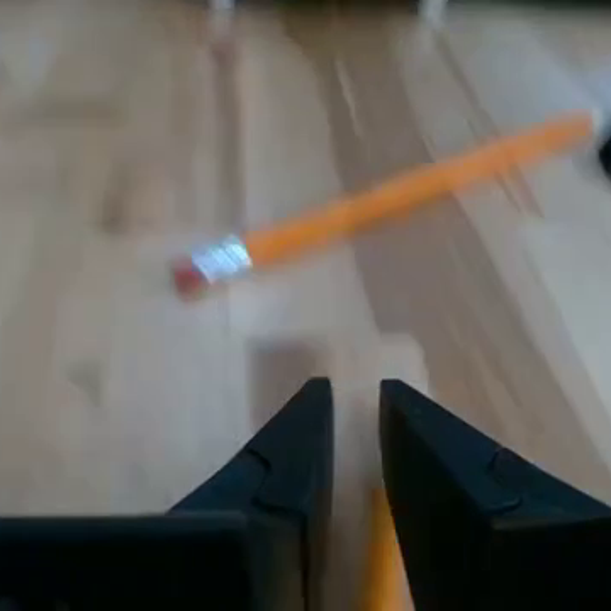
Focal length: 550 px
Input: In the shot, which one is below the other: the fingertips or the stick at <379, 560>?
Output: The stick at <379, 560> appears below the fingertips in the shot.
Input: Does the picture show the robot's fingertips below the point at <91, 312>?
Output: Yes.
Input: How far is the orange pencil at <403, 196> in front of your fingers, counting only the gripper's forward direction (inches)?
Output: 3.5 in in the pointing direction.
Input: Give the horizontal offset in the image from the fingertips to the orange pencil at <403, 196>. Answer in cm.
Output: 2.0 cm right, approximately.
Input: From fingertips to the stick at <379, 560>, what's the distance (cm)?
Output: Something like 3.2 cm.
